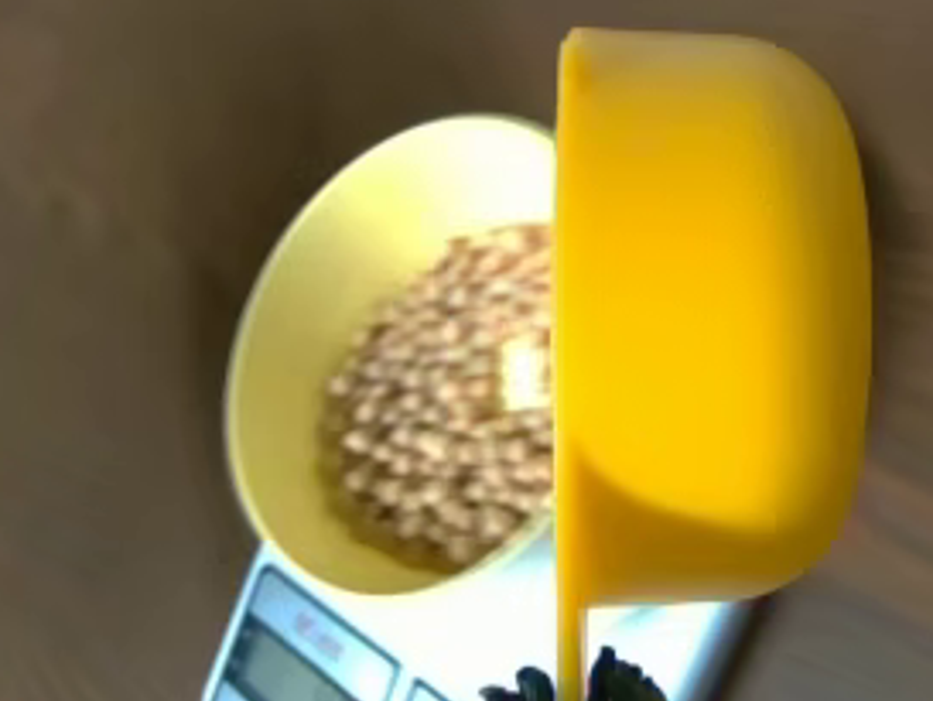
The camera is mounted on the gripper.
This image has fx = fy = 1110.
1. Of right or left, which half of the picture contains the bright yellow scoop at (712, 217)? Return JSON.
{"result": "right"}
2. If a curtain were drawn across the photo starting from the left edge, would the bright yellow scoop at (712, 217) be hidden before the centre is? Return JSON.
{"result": "no"}
